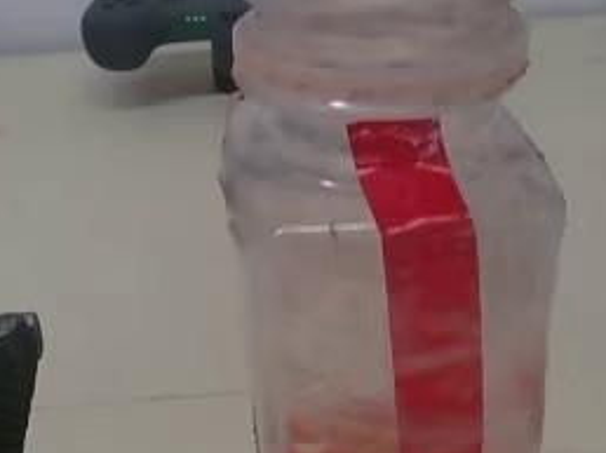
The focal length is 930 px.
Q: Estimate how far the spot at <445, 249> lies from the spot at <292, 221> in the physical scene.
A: 1.9 centimetres
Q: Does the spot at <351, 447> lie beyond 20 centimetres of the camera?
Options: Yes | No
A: No
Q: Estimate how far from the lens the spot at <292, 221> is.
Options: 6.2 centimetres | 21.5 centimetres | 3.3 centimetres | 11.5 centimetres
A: 11.5 centimetres
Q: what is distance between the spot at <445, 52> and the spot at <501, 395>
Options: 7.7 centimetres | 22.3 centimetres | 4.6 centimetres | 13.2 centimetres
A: 4.6 centimetres
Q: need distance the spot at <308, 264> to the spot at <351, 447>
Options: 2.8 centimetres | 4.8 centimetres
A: 2.8 centimetres
